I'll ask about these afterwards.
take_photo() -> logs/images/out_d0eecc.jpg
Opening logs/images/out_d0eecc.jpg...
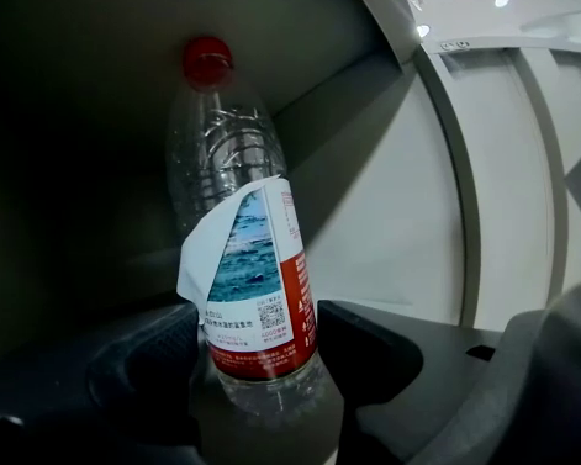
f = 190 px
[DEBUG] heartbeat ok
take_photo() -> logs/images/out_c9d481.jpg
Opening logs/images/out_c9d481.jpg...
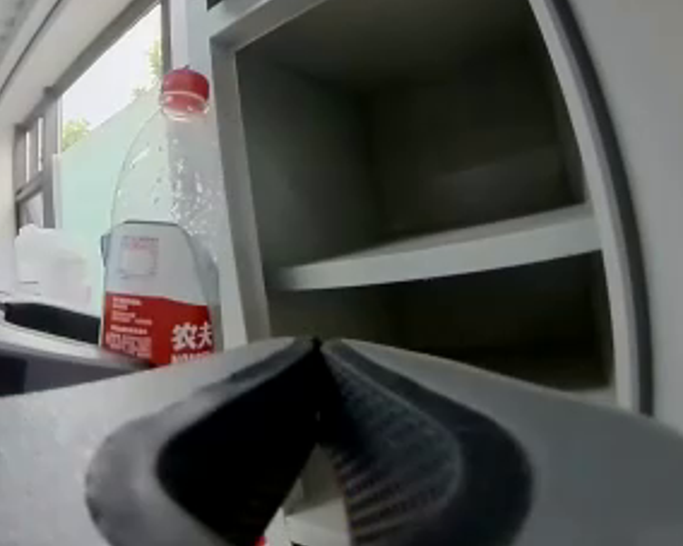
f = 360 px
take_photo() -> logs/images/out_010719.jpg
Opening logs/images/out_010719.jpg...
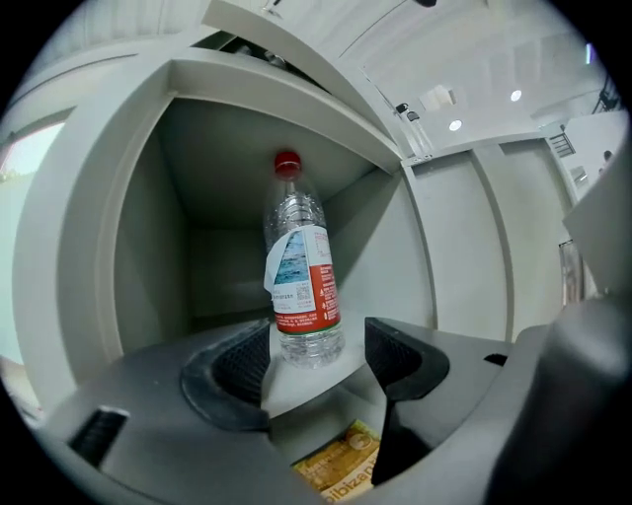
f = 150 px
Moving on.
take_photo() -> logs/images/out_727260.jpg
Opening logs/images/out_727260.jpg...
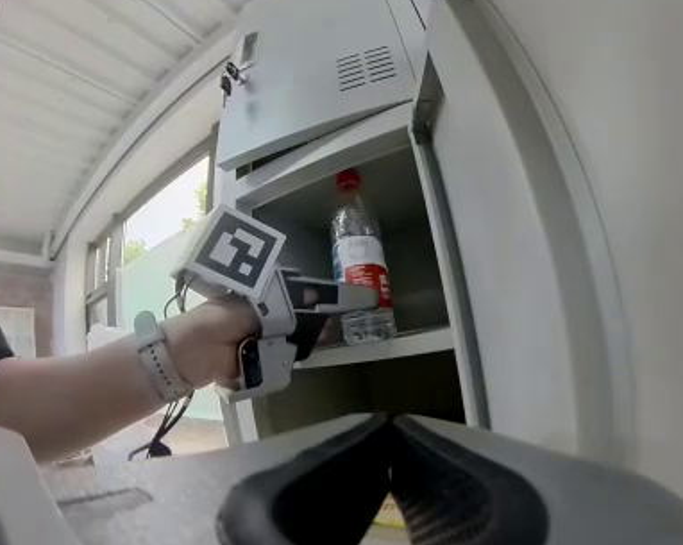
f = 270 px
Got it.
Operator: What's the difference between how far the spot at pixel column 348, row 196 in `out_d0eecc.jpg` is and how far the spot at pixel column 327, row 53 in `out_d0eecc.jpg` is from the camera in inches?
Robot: 2.6 inches.
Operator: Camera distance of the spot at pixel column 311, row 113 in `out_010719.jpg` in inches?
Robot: 3.7 inches.
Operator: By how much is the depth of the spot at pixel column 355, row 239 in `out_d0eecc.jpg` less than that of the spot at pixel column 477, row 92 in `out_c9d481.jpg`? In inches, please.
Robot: 12.4 inches.
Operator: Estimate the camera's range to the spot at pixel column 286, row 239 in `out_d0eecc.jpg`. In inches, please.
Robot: 3.0 inches.
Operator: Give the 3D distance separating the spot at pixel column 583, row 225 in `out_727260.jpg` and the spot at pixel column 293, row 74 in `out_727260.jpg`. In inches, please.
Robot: 14.7 inches.
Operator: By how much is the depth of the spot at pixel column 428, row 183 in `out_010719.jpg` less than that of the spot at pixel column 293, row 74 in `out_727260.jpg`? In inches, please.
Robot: 6.0 inches.
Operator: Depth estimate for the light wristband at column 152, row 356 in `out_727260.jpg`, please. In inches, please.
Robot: 7.8 inches.
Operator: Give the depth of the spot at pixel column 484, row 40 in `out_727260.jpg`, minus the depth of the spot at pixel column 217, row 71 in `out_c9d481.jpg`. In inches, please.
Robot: -6.6 inches.
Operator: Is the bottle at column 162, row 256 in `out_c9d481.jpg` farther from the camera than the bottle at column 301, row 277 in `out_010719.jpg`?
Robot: Yes.
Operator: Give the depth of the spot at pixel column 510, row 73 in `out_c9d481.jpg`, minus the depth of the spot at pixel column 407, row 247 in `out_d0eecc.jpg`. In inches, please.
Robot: 12.4 inches.
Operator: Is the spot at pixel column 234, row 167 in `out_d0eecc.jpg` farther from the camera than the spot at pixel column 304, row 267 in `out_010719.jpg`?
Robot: No.
